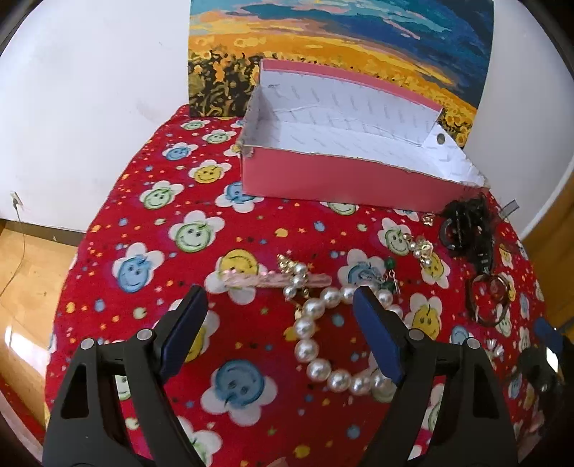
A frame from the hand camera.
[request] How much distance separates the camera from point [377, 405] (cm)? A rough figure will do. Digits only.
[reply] 9
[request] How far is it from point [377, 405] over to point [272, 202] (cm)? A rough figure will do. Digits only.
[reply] 17
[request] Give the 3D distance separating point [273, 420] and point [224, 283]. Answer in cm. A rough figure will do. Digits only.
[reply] 9
